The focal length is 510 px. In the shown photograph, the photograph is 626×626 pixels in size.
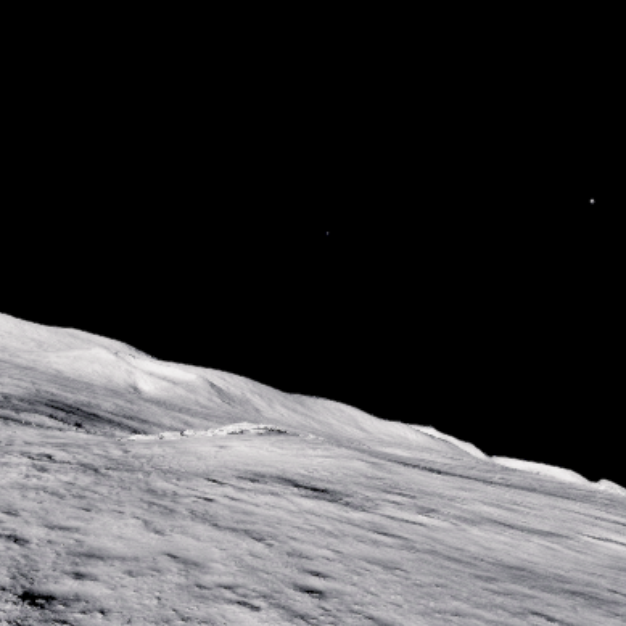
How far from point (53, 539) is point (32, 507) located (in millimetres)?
3180

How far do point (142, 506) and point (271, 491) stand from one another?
5648 millimetres

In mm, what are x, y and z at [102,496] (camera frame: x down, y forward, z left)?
(5464, 14225, 6177)

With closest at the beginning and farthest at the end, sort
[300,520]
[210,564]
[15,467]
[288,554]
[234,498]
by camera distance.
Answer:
[210,564] < [288,554] < [300,520] < [234,498] < [15,467]

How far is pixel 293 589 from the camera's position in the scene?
8189mm

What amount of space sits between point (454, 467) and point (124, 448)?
25.7 m

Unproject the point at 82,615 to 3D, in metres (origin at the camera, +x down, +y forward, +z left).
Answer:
(4.00, 6.22, 3.01)

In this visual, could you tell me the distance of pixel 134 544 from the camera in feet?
31.8

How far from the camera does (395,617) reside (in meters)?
7.62

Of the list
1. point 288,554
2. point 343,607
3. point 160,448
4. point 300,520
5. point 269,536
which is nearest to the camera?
point 343,607

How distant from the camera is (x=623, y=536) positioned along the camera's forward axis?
19.5 m

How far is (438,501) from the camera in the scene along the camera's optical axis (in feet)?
65.2

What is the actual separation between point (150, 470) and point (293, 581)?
1325 cm

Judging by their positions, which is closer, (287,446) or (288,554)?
(288,554)

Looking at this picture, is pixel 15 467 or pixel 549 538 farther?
pixel 15 467

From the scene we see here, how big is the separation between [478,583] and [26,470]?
15642mm

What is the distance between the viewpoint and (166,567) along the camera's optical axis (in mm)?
8535

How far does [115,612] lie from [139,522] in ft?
17.9

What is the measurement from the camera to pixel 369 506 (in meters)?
17.8

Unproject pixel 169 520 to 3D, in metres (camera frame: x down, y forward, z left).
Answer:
(5.21, 12.07, 3.56)

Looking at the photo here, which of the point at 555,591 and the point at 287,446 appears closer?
the point at 555,591

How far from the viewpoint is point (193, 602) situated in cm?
709

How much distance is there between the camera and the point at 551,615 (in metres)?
8.95
